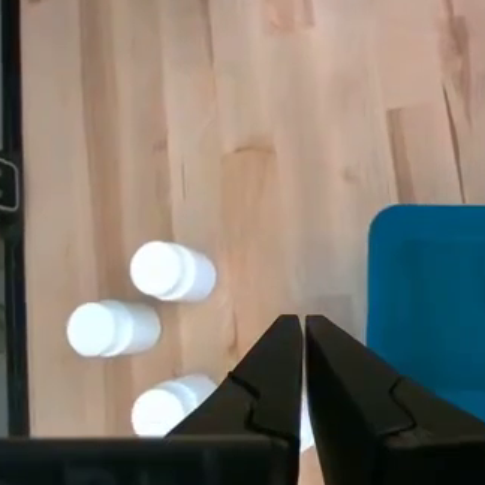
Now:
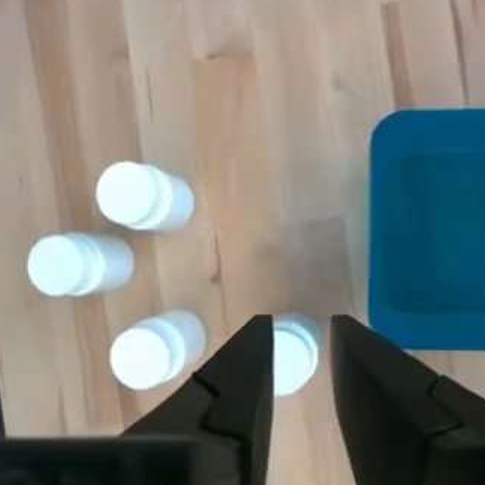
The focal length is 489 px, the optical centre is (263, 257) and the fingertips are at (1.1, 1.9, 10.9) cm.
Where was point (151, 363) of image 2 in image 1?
[169, 421]
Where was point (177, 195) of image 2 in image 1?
[200, 271]
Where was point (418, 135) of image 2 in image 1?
[417, 224]
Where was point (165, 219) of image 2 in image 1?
[189, 292]
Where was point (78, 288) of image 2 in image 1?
[109, 350]
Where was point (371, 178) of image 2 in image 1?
[375, 261]
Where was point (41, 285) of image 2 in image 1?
[77, 346]
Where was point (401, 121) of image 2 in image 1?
[400, 213]
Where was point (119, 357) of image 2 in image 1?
[139, 415]
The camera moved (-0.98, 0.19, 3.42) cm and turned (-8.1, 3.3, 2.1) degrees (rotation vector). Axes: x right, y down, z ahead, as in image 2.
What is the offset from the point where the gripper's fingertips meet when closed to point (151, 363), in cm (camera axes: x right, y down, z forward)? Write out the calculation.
Match in image 1: (169, 421)
Lens distortion: small, but the parallax is too slight for a reliable depth
Depth ≈ 27.4 cm
Right of the camera = (x - centre x) · depth / focal length = (151 - 263) · 27.4 / 489 = -6.3 cm
Down from the camera = (y - centre y) · depth / focal length = (363 - 257) · 27.4 / 489 = 5.9 cm
Offset = (right, down, depth) - fingertips = (-6.3, 5.9, 27.4) - (1.1, 1.9, 10.9) = (-7.4, 4.0, 16.5) cm
If I closed now, would that point be between the fingertips? no
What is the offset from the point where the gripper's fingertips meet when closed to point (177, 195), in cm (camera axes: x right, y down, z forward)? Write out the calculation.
Match in image 1: (200, 271)
Lens distortion: small
Without the rotation = (200, 271) rotated by (8.1, -3.3, -2.1) degrees = (170, 204)
Parallax in y = 204 - 195 = 9 px, too small to triangulate
Depth ≈ 30.6 cm
Right of the camera = (x - centre x) · depth / focal length = (177 - 263) · 30.6 / 489 = -5.4 cm
Down from the camera = (y - centre y) · depth / focal length = (195 - 257) · 30.6 / 489 = -3.9 cm
Offset = (right, down, depth) - fingertips = (-5.4, -3.9, 30.6) - (1.1, 1.9, 10.9) = (-6.5, -5.8, 19.7) cm
If I closed now, would that point be between the fingertips? no
